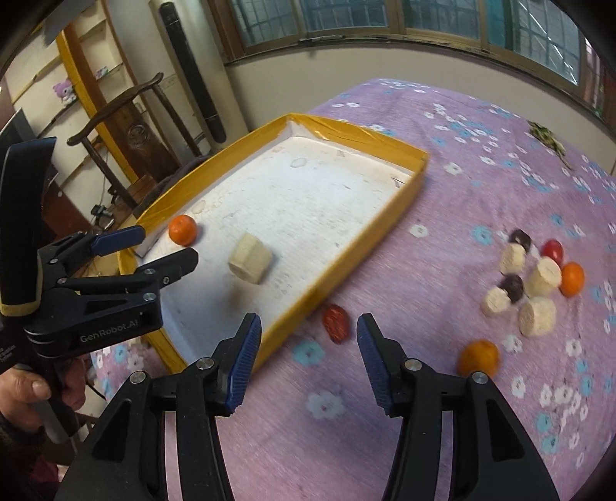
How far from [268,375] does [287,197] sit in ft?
0.611

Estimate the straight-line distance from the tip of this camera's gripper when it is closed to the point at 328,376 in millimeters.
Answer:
55

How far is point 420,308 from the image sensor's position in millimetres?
166

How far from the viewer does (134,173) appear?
4.754 ft

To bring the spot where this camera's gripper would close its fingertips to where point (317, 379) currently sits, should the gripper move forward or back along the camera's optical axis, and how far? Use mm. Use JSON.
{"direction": "forward", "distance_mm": 23}

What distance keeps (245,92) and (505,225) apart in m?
2.020

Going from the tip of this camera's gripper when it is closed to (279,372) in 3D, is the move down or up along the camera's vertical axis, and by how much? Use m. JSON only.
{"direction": "down", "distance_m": 0.049}

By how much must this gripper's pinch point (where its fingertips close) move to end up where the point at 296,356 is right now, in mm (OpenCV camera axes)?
(-8, 38, 37)

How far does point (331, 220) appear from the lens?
23.3 cm

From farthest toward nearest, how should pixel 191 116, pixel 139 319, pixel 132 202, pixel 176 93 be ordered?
pixel 191 116 > pixel 176 93 > pixel 132 202 > pixel 139 319

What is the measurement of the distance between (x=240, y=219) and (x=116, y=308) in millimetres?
185

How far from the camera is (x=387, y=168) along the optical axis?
0.265m

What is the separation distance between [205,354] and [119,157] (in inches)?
75.93

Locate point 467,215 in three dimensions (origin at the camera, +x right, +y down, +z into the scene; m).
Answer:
(0.169, -0.044, 0.204)

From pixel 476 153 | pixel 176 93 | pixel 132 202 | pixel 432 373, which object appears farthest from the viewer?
pixel 176 93

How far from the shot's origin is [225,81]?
1361 mm

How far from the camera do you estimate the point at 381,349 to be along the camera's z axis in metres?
0.086

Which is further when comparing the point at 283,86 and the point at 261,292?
the point at 283,86

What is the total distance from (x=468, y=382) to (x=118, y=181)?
0.958 meters

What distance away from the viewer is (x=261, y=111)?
1661 mm

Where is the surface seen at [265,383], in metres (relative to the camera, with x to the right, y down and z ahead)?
(-0.030, 0.094, 0.157)

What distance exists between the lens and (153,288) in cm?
11.1

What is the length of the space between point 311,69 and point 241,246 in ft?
4.914

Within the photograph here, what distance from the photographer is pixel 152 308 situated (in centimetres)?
9.7

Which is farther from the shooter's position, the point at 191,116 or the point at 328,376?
the point at 191,116

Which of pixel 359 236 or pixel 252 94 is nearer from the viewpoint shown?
pixel 359 236

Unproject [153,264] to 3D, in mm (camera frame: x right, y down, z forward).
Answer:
(-95, 5, 126)
